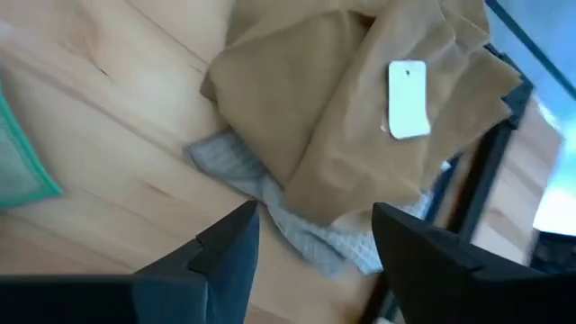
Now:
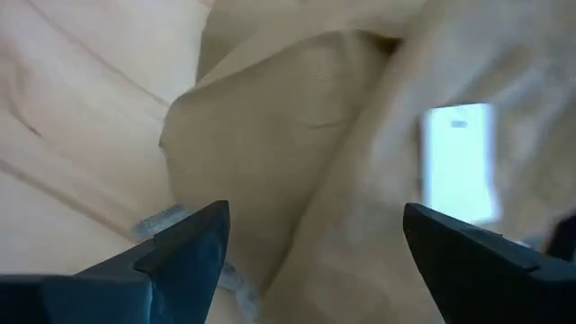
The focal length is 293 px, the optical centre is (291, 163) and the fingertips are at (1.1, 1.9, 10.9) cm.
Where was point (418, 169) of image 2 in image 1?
[384, 96]
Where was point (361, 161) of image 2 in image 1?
[351, 93]
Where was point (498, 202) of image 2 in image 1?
[430, 127]
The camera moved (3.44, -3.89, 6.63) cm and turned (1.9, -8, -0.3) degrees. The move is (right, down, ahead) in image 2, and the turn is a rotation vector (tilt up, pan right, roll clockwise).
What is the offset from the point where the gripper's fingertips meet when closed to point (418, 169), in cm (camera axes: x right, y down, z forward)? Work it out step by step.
In image 1: (384, 96)
Lens distortion: small
With the camera's turn undone = (384, 96) rotated by (-1.9, 8, 0.3) degrees = (431, 103)
Parallax in y = 103 - 169 = -66 px
Pixels from centre = 103 - 163 = -60 px
Depth = (focal length · move down - pixels from centre · move ahead) / parallax = (293 · (-3.89) - (-60) · 6.63) / (-66) = (-1139.77 - (-397.8)) / (-66) = -741.97 / (-66) = 11.2 cm
Right of the camera = (x - centre x) · depth / focal length = (418 - 291) · 11.2 / 293 = 4.9 cm
Down from the camera = (y - centre y) · depth / focal length = (169 - 163) · 11.2 / 293 = 0.2 cm
Offset = (right, down, depth) - fingertips = (4.9, 0.2, 11.2) - (1.1, 1.9, 10.9) = (3.8, -1.7, 0.3) cm
Is that point where the fingertips would close? maybe
